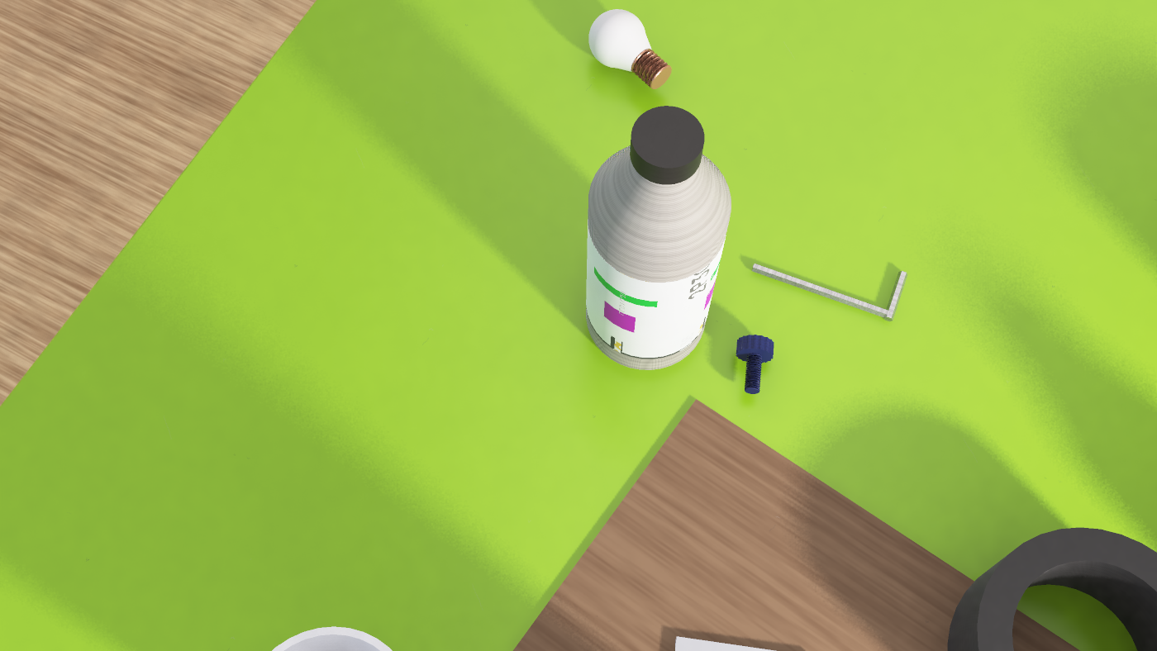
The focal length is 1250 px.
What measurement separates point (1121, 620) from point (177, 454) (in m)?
0.470

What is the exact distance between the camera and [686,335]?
62.4 cm

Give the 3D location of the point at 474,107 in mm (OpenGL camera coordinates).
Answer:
(-60, 126, -719)

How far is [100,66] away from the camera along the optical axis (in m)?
1.861

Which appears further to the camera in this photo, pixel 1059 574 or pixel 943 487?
pixel 943 487

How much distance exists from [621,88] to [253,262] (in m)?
0.232

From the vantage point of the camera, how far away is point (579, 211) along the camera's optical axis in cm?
69.1

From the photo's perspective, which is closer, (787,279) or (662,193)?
(662,193)

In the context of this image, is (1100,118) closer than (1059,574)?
No

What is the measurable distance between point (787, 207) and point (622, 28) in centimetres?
13.8

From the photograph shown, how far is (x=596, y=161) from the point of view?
27.71 inches

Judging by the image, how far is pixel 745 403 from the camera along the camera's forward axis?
644 mm

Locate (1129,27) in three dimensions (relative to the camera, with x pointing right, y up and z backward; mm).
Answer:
(329, 178, -744)

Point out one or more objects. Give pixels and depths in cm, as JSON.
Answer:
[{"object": "bolt", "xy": [754, 357], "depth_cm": 64.1}, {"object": "bulb", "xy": [626, 47], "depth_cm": 70.4}]

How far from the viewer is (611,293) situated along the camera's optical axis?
585 millimetres

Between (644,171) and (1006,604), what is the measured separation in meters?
0.251

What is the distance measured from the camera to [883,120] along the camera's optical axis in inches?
28.19

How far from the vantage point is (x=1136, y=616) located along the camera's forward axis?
0.581 meters
